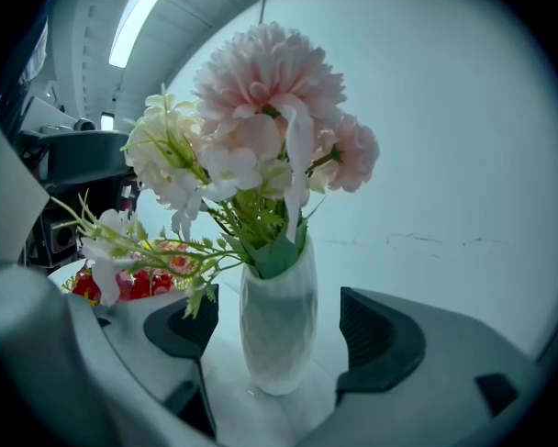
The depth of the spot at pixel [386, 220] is 171 millimetres.
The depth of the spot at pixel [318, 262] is 232 millimetres.
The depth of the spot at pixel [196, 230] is 427 millimetres.
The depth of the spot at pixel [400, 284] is 163 millimetres.
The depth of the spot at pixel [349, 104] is 173 millimetres.
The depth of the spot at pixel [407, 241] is 157 millimetres.
